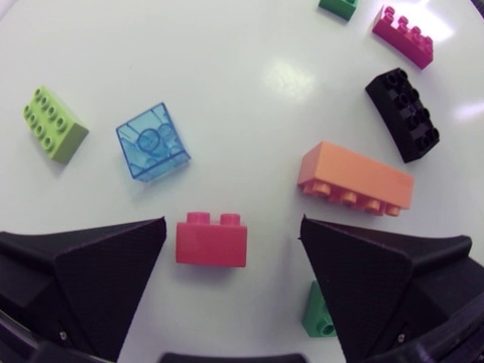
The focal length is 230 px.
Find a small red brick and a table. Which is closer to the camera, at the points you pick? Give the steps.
Small red brick: at (212, 240), depth ≈ 9.5 cm
Table: at (252, 91), depth ≈ 14.1 cm
Compare the depths: 9.5 < 14.1
Closer: small red brick
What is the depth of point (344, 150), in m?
0.10
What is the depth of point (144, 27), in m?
0.15
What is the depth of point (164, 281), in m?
0.12
